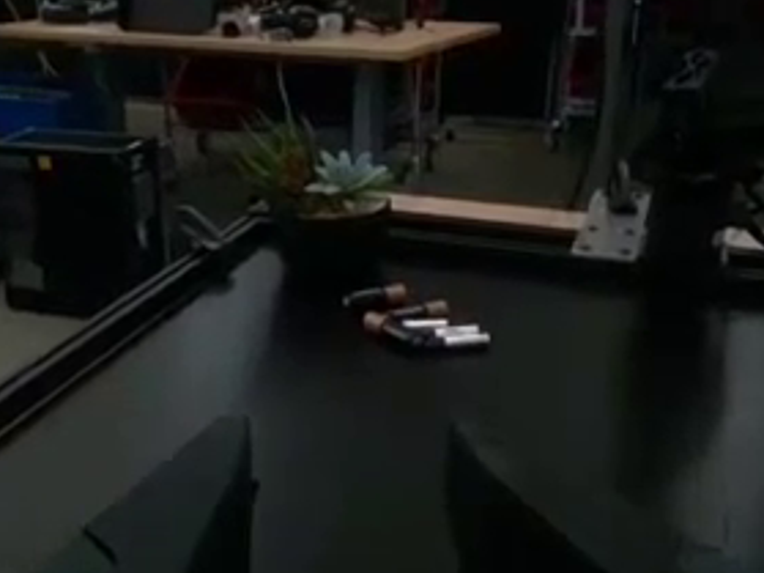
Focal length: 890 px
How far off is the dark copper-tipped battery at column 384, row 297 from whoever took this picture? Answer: 674 millimeters
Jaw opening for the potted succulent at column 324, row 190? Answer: 109 millimeters
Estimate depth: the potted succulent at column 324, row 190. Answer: 682 millimeters
